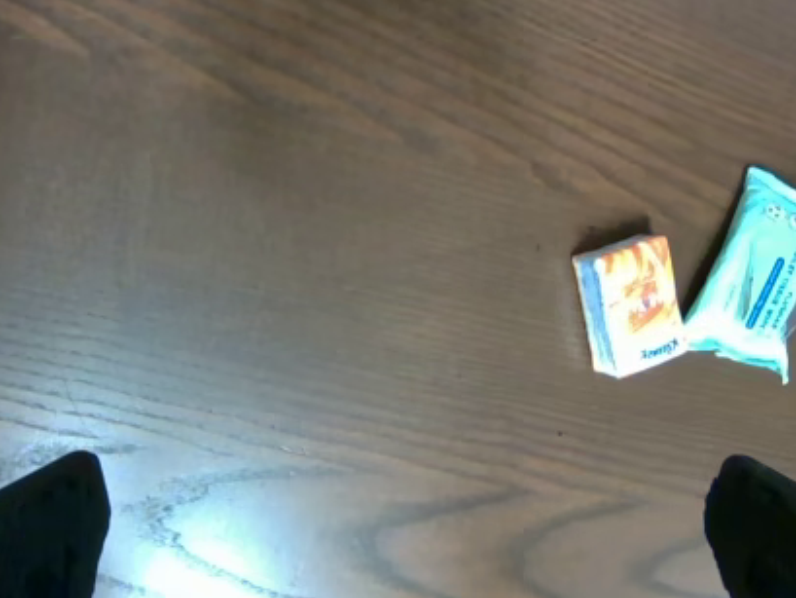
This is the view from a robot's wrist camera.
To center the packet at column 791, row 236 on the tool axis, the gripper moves 26.3 cm right and 9.8 cm down.
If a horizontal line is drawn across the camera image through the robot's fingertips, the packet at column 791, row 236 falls above it.
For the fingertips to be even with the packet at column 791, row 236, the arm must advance 32.3 cm.
